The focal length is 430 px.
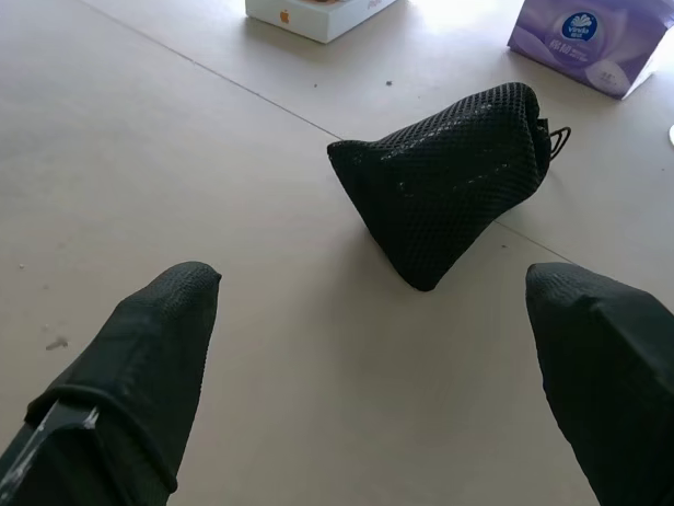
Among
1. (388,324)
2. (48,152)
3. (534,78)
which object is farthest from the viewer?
(534,78)

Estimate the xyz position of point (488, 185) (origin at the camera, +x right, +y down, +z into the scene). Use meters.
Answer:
(0.076, -0.034, 0.221)

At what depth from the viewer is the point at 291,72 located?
0.34 metres

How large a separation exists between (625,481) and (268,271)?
176 millimetres

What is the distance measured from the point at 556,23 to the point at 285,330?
359 millimetres

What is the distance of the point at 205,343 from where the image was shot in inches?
3.34

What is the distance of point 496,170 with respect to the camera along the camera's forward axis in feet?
0.73

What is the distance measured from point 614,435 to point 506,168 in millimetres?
179

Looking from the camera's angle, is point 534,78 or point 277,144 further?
point 534,78

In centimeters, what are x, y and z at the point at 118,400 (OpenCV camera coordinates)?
(-2.9, 1.9, 5.6)

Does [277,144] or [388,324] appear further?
[277,144]

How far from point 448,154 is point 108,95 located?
0.806 feet

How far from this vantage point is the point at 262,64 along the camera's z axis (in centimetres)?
35.1

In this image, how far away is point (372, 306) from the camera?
0.695 ft

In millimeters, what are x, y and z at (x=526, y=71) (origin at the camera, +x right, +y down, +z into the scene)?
(165, -157, 379)

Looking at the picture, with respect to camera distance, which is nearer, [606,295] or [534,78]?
[606,295]

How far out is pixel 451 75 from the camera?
359 mm

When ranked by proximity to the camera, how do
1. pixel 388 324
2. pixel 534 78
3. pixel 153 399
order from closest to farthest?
pixel 153 399, pixel 388 324, pixel 534 78

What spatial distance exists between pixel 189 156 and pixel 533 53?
0.31 m

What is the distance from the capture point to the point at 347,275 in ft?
0.73

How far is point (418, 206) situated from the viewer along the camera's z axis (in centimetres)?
21.0

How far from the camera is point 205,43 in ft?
1.20

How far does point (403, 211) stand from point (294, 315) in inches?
2.81
